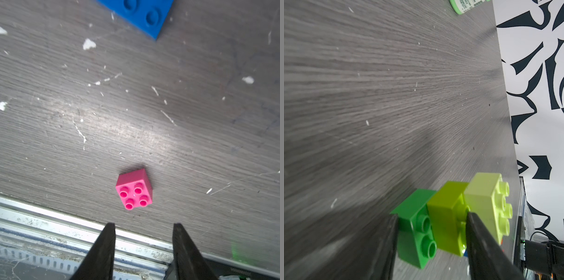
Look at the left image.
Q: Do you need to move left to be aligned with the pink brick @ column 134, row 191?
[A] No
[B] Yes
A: B
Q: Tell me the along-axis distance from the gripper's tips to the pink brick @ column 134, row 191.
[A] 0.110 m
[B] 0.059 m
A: B
